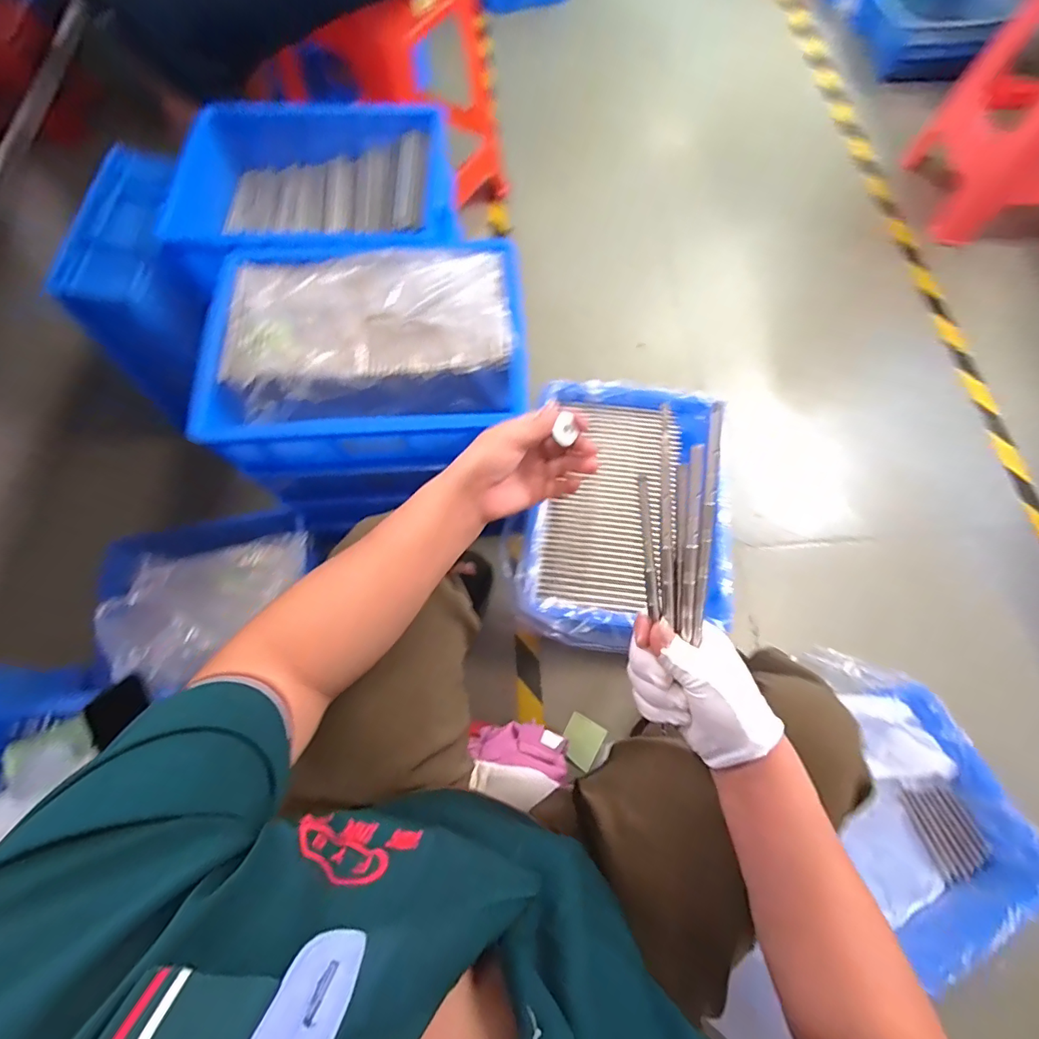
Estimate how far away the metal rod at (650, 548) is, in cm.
35.8
